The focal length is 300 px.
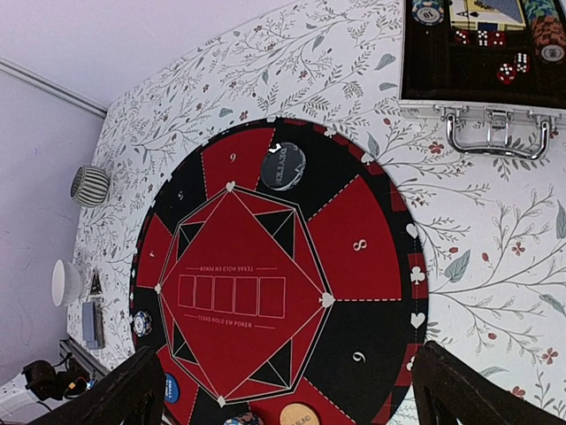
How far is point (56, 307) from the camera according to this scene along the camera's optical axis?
0.686m

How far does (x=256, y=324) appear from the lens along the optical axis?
1.091ft

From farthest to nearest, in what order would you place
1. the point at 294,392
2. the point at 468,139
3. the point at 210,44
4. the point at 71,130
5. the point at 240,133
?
the point at 71,130 > the point at 210,44 > the point at 240,133 > the point at 294,392 > the point at 468,139

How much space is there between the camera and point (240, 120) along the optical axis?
0.433 meters

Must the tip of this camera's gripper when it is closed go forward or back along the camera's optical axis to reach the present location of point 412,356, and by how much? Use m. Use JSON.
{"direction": "forward", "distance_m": 0.142}

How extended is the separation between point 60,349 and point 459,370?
102.1 cm

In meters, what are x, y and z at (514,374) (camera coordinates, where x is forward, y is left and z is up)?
(0.181, -0.199, -0.142)

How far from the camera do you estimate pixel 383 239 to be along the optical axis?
0.914 ft

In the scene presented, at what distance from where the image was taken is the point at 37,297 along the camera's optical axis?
2.105 feet

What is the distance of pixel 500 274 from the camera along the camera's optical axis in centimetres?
21.3

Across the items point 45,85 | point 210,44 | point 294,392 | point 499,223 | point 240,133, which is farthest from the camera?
point 45,85

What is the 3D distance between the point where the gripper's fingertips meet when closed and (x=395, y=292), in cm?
19.7

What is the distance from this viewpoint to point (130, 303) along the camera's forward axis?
1.584 ft

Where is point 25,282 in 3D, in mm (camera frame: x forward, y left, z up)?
(615, 731, -204)

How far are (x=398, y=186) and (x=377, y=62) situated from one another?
0.165 meters

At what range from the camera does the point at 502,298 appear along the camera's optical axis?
0.677 feet

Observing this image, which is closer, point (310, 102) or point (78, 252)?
point (310, 102)

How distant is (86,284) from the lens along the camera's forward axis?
0.615 m

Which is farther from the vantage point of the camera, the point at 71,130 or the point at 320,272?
the point at 71,130

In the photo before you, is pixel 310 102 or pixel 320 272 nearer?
pixel 320 272

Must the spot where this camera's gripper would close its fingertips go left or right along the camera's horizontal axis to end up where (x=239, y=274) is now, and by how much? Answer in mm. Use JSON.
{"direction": "left", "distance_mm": 57}

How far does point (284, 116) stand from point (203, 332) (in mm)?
308

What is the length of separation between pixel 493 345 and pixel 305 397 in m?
0.194

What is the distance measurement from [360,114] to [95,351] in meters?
0.701

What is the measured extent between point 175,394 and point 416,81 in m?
0.515

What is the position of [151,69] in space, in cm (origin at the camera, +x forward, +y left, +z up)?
(65.2, 33.3, 35.4)

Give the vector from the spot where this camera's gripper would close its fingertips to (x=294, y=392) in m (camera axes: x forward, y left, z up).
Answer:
(0.192, -0.009, -0.144)
